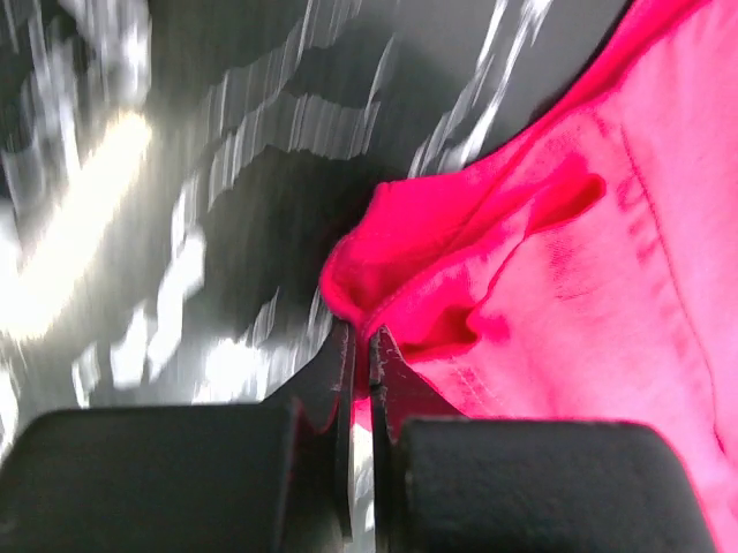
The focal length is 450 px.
Do you know how far the fingertips are from the red t-shirt at (x=600, y=288)? Use meters. Return JSON.

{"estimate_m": 0.100}

